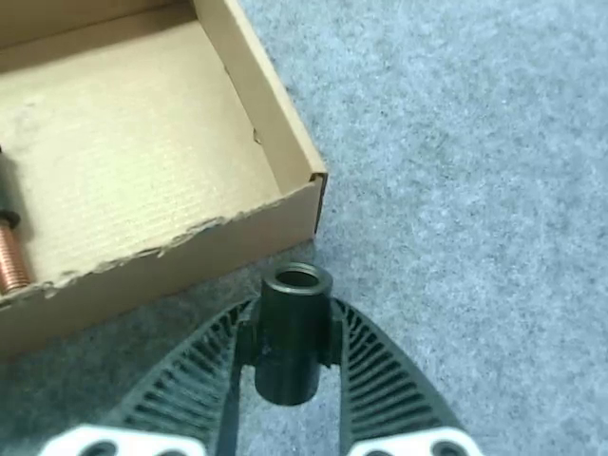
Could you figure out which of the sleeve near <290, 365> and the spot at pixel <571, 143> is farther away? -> the spot at pixel <571, 143>
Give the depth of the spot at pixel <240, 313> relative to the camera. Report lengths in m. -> approximately 0.116 m
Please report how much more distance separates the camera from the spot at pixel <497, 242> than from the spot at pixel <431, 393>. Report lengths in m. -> approximately 0.093 m
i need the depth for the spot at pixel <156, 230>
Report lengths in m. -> approximately 0.173 m
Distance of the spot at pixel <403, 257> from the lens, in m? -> approximately 0.176 m
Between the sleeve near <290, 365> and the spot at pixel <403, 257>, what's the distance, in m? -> approximately 0.077 m
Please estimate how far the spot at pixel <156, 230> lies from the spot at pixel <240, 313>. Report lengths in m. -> approximately 0.074 m
